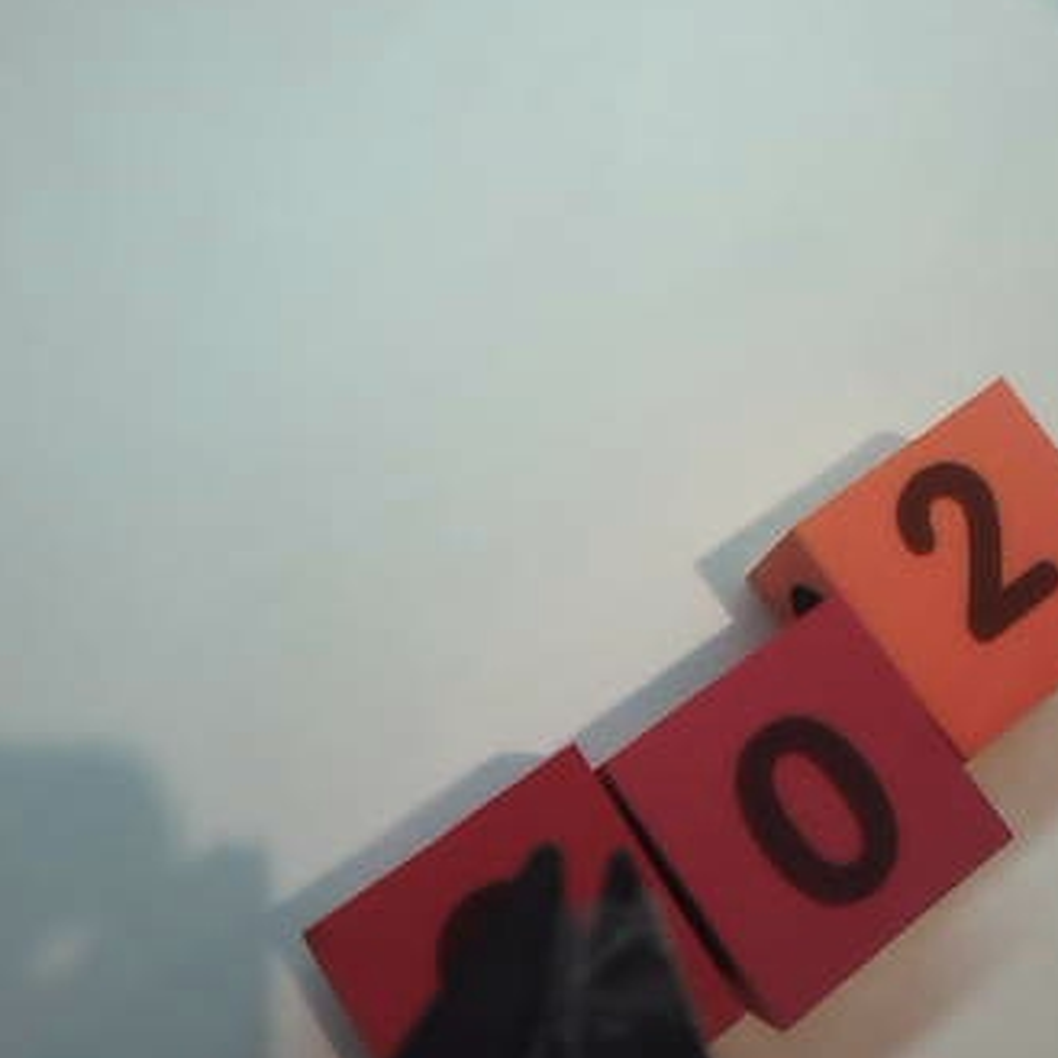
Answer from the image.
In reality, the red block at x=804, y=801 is 50 millimetres wide.
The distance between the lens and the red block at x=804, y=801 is 243 millimetres.
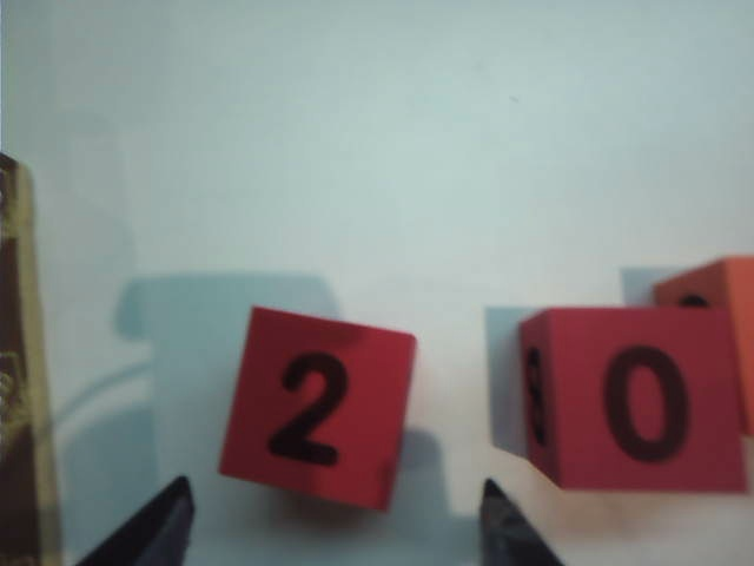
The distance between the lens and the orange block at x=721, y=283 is 158 millimetres.
